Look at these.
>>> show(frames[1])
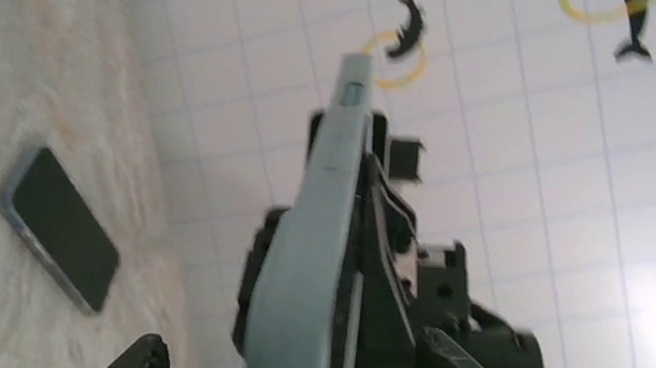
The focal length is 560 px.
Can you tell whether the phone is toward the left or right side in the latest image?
left
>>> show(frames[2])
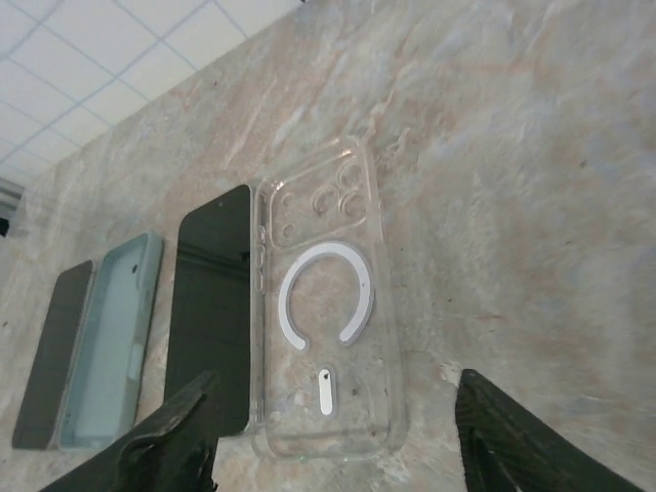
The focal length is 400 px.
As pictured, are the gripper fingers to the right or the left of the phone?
right
